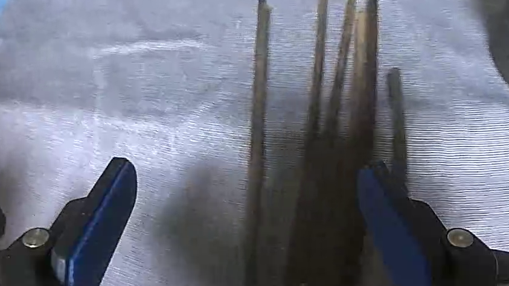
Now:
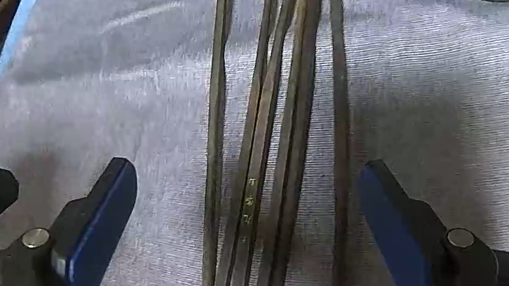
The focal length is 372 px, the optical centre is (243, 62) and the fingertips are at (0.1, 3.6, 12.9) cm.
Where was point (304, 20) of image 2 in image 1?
[361, 100]
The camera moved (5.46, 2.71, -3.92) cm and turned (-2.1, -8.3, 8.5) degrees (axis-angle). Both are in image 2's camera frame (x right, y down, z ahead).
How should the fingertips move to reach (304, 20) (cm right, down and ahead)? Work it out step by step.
Same point in image 1: (361, 100)
Lens distortion: small
Corrected for the turn = (361, 100) rotated by (2.1, 8.3, -8.5) degrees = (427, 65)
Parallax in x = 427 - 304 = 123 px
Pixels from centre = 427 - 243 = 184 px
Depth = (focal length * move right - pixels from centre * move ahead) / parallax = (372 * 5.46 - 184 * (-3.92)) / 123 = (2031.12 - (-721.28)) / 123 = 2752.4 / 123 = 22.4 cm
Right of the camera = (x - centre x) * depth / focal length = (304 - 243) * 22.4 / 372 = 3.7 cm
Down from the camera = (y - centre y) * depth / focal length = (20 - 62) * 22.4 / 372 = -2.5 cm
From the fingertips = (right, down, depth) - fingertips = (3.7, -2.5, 22.4) - (0.1, 3.6, 12.9) = (3.6, -6.1, 9.5) cm
Would closing now pinch that exact spot? no
